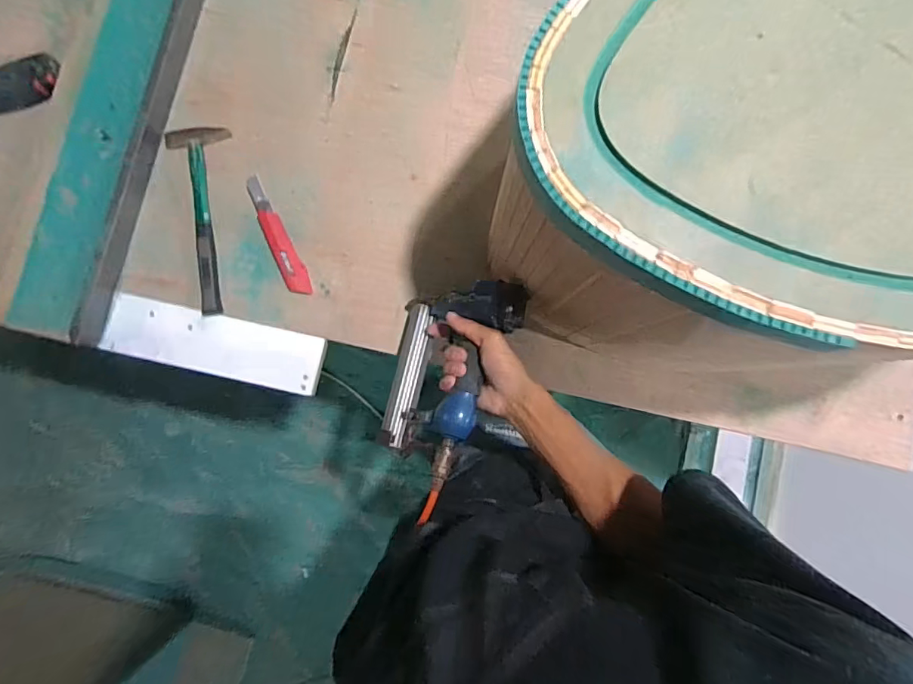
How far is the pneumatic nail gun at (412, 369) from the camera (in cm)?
62.8
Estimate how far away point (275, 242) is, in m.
0.70
